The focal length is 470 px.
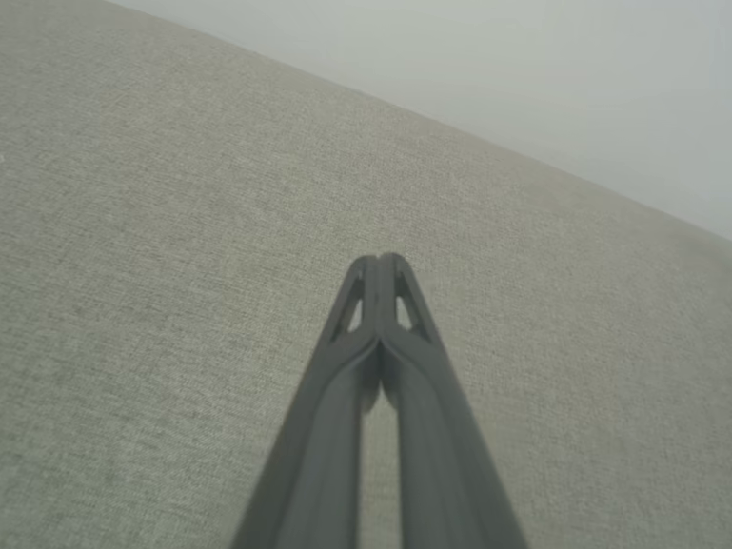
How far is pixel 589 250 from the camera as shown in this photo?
1.185ft

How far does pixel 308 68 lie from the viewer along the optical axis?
627mm

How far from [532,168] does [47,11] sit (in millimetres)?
449

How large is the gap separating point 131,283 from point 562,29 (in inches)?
22.23

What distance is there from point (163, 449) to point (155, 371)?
0.106 ft

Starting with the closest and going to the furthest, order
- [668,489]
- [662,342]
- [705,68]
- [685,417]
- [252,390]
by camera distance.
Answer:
[252,390], [668,489], [685,417], [662,342], [705,68]

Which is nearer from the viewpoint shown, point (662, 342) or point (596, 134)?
point (662, 342)

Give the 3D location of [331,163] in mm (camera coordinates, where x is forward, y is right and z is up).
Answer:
(336, -25, 81)

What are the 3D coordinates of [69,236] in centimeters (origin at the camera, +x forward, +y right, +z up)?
(23.1, -14.2, 1.9)

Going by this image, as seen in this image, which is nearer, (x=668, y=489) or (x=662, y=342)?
(x=668, y=489)

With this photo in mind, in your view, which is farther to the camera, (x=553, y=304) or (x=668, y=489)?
(x=553, y=304)

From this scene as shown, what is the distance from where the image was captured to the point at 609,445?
9.65 inches

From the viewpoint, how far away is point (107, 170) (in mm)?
265

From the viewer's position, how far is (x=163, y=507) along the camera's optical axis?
6.97 inches

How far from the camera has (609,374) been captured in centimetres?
27.6

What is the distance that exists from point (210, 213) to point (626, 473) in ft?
0.86

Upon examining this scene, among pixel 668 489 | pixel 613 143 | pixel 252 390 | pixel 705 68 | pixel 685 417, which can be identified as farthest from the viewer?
pixel 613 143

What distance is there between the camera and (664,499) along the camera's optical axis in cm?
23.5

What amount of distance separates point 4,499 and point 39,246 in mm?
110

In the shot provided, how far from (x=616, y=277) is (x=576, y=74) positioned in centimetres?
36.1

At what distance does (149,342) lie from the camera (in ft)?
0.69

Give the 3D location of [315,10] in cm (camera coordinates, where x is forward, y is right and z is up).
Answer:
(57.3, -6.5, 33.7)

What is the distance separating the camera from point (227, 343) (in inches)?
8.64
